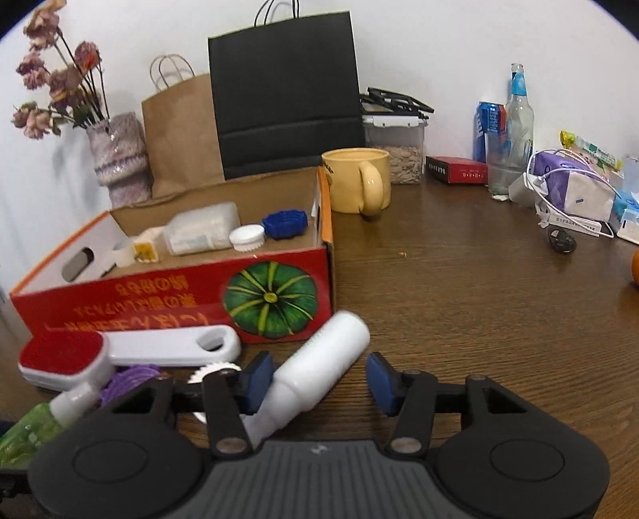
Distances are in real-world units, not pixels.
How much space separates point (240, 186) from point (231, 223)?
58 mm

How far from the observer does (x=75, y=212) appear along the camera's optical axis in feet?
2.244

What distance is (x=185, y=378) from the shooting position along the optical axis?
0.181 metres

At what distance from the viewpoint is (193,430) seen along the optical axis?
145 mm

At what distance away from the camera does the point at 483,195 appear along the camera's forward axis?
0.429m

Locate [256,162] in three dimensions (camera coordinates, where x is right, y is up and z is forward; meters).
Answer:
(-0.113, 0.223, 0.486)

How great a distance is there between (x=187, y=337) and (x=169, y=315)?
21 millimetres

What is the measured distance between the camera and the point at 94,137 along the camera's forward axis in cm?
43.8

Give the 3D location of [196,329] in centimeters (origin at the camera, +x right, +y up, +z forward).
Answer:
(-8.5, -2.8, 18.9)

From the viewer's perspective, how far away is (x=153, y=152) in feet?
1.758

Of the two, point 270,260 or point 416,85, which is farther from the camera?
point 416,85

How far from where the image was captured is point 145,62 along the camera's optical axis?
44.5cm

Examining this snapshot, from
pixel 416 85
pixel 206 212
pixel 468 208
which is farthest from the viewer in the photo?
pixel 416 85

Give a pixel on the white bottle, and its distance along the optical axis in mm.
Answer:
(320,367), 155 mm

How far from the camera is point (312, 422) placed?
151 millimetres

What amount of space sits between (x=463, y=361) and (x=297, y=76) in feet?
1.540

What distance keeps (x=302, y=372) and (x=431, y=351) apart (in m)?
0.089

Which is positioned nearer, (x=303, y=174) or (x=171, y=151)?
(x=303, y=174)
